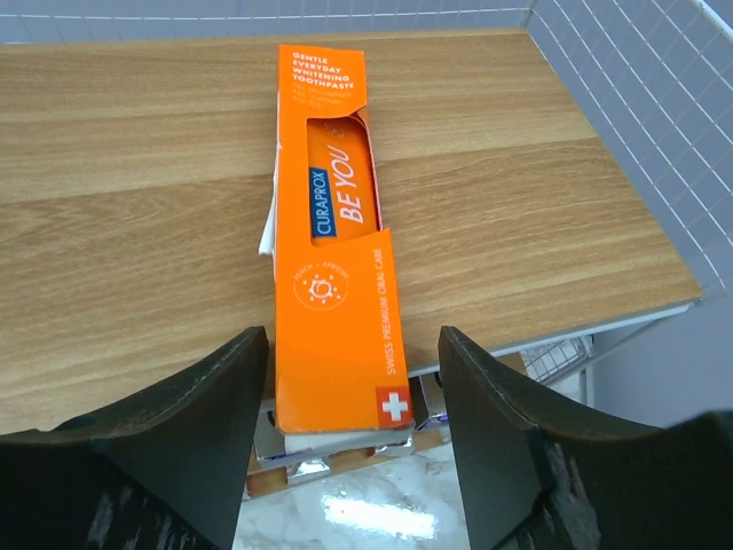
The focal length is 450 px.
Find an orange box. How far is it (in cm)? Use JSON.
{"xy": [339, 352], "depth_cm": 13.1}
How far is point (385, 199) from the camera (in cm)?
19.3
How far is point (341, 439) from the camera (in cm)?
12.5
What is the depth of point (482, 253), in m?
0.19
